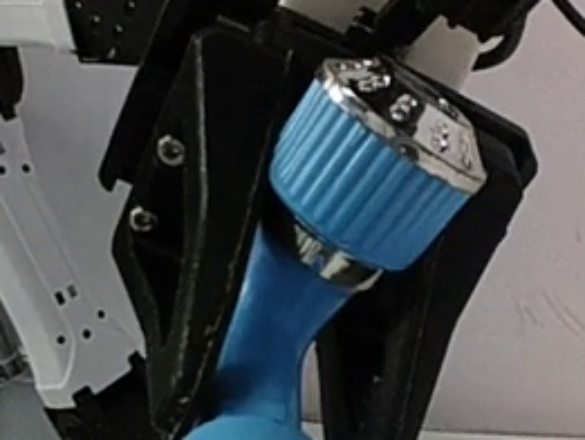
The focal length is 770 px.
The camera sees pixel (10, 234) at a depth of 469 mm.
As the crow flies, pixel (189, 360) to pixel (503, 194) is 83 mm.
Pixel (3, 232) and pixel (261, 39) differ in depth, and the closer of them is pixel (261, 39).
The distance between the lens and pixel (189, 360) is 127 mm.
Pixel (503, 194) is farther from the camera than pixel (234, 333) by 33 mm.
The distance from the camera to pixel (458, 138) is 146 mm.
